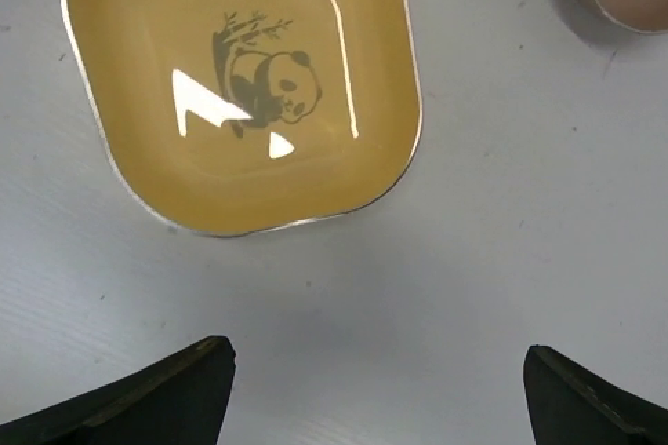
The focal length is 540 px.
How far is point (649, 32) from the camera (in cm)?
29.2
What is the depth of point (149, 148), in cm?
25.5
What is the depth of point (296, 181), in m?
0.279
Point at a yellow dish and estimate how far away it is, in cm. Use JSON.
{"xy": [251, 80], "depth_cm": 26.6}
